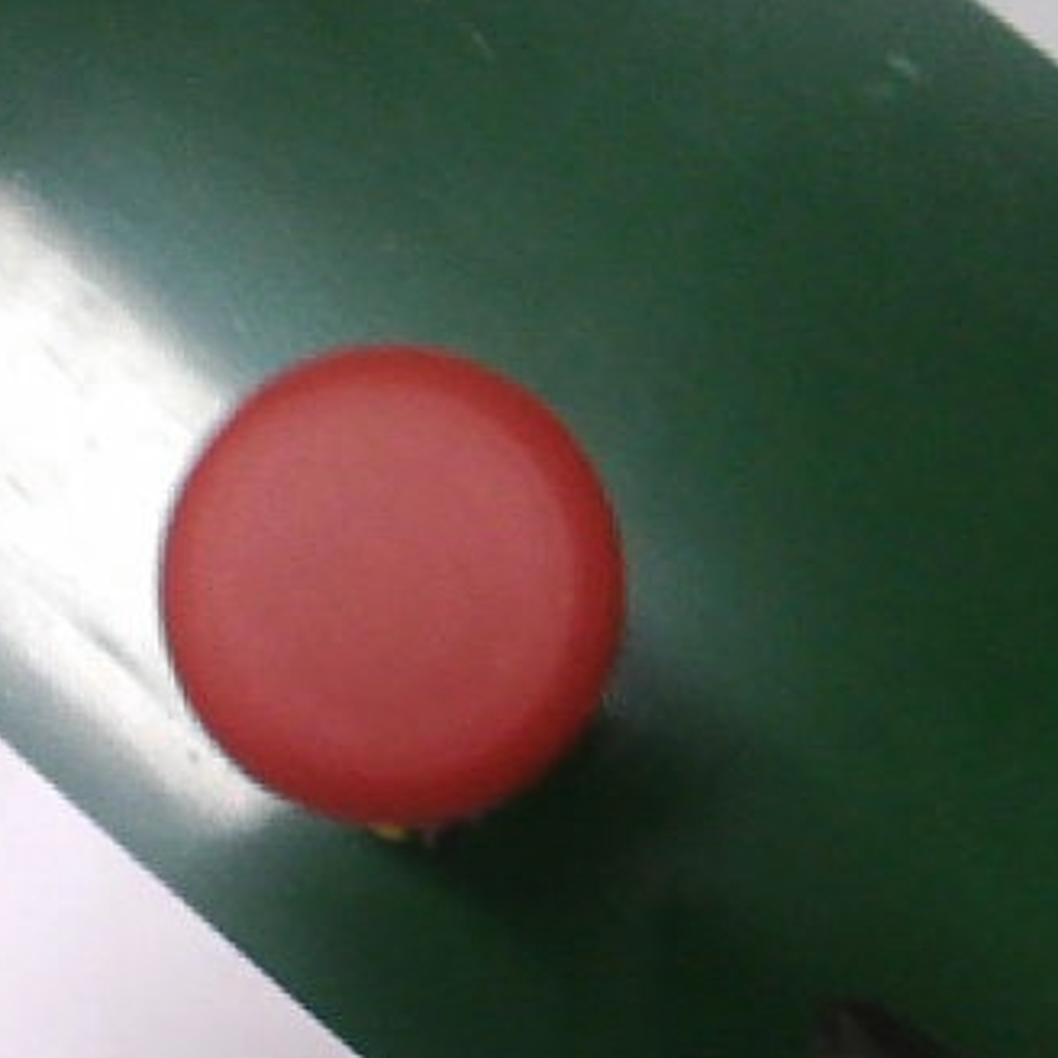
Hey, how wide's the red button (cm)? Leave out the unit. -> 2.9
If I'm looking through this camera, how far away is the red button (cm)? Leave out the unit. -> 9.6
